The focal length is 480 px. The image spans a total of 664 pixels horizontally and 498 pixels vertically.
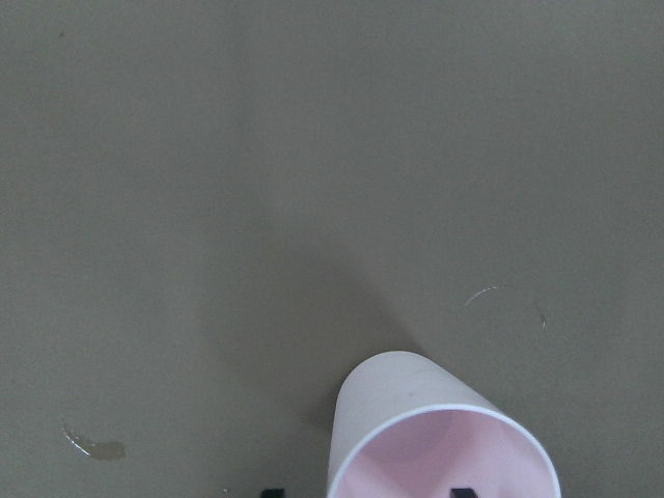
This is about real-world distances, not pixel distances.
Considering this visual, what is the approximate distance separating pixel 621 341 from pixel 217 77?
230 millimetres

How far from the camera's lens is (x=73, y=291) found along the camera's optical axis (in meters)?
0.22

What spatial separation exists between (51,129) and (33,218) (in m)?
0.04

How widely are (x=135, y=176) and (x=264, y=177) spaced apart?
56mm

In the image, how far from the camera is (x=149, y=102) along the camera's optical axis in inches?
8.26

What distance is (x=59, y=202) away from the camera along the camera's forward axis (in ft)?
0.70

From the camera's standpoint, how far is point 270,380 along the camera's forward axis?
23.0cm

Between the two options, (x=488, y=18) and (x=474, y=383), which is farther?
(x=474, y=383)

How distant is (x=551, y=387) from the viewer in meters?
0.24

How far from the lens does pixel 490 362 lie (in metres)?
0.24

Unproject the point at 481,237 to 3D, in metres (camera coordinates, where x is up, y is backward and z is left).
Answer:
(0.007, -0.228, -0.070)

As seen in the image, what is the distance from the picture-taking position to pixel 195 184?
0.22 m

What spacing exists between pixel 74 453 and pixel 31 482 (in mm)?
25

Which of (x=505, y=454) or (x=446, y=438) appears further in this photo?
(x=446, y=438)

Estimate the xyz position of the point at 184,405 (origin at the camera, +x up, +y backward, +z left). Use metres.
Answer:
(-0.073, -0.229, 0.070)

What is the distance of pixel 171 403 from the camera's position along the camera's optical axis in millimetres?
228

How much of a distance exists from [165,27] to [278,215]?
9.3 centimetres

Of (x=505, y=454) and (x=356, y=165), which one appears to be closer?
(x=505, y=454)

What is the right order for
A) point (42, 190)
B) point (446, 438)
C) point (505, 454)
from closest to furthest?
point (505, 454), point (42, 190), point (446, 438)

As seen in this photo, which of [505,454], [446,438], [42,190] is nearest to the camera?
[505,454]

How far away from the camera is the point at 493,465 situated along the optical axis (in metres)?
0.20

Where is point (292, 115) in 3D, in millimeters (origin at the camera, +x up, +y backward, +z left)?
(61, -215, 18)
